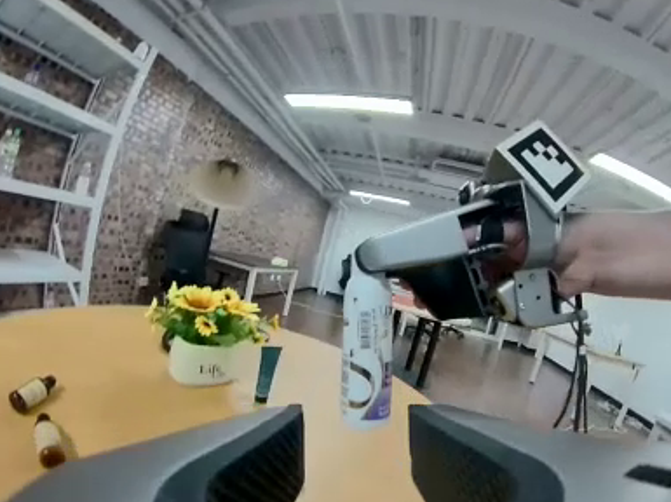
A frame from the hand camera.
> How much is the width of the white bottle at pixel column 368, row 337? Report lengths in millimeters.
Roughly 32 mm.
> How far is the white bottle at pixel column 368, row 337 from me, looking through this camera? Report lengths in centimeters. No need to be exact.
Roughly 17 cm.
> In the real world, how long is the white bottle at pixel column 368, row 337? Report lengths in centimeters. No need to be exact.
Roughly 11 cm.
